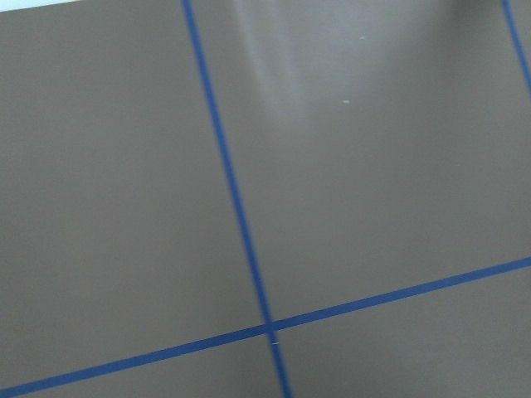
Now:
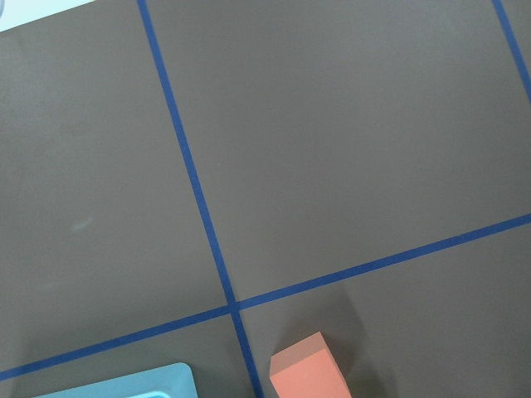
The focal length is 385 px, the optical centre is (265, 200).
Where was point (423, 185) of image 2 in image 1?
[130, 292]
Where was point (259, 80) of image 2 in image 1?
out of view
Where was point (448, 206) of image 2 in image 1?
[154, 316]
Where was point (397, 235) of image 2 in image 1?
[93, 346]
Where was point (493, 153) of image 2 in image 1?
[209, 263]
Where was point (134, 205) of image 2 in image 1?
out of view
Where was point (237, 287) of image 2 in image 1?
out of view
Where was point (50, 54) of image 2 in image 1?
out of view
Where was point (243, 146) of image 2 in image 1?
out of view
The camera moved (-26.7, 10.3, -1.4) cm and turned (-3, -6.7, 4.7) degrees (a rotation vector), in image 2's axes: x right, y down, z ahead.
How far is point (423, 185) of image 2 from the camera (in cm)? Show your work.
Match in image 1: (130, 292)
Lens distortion: small
Corrected for the turn = (130, 292) rotated by (3, 6.7, -4.7) degrees = (187, 277)
Shift in x = 187 − 423 = -236 px
Pixels from centre = 187 − 265 = -78 px
Depth = (focal length × move right − pixels from centre × move ahead) ÷ shift = (385 × (-26.7) − (-78) × (-1.4)) ÷ (-236) = (-10279.5 − 109.2) ÷ (-236) = -10388.7 ÷ (-236) = 44.0 cm
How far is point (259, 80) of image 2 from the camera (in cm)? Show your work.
Match in image 1: out of view, so can't triangulate
Depth by eye ≈ 45.2 cm
